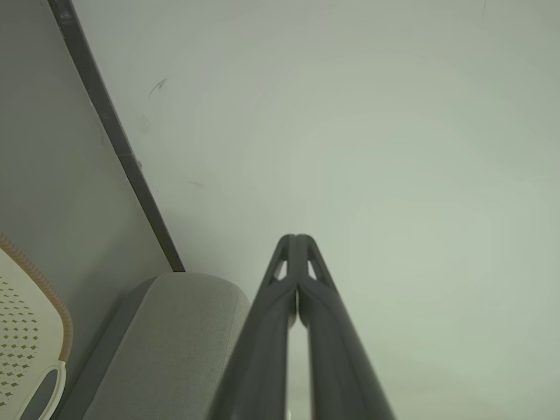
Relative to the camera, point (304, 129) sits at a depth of 0.742 metres.
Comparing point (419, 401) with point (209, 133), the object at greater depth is point (419, 401).
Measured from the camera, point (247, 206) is 0.860 metres away.
